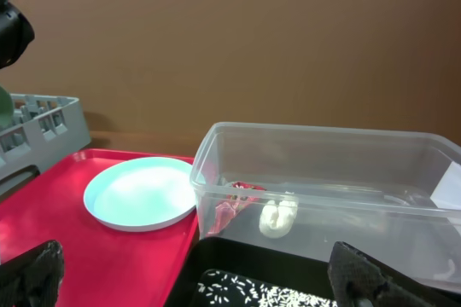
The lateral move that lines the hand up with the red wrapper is 34 millimeters to the right.
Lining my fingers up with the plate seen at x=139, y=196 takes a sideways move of 91 millimeters to the left.
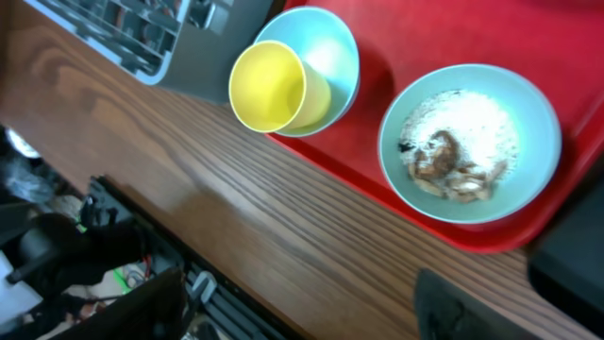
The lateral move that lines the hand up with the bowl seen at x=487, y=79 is 143 millimeters to the right.
